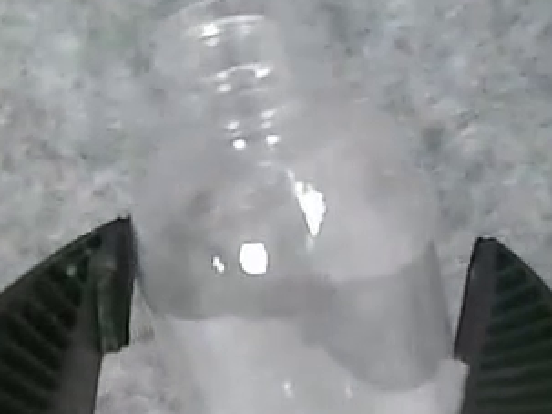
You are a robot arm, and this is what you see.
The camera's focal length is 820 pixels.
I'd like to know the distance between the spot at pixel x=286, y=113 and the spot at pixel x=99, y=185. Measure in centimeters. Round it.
3cm

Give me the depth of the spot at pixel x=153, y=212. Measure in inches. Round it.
5in

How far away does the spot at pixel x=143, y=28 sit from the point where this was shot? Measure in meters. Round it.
0.12m

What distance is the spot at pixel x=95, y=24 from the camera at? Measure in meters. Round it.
0.12m

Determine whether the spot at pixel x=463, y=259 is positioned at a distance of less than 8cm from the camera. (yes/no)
no

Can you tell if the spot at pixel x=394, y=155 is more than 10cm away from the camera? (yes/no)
yes

